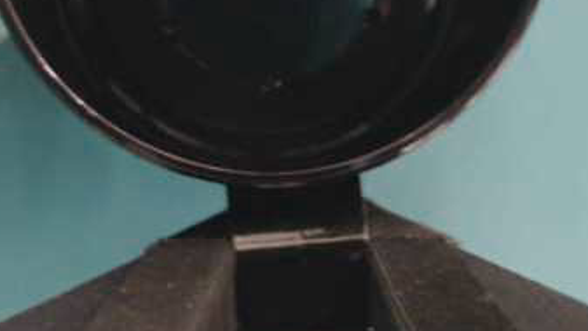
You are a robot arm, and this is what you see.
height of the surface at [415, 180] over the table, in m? 0.000 m
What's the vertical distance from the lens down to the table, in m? 0.197 m
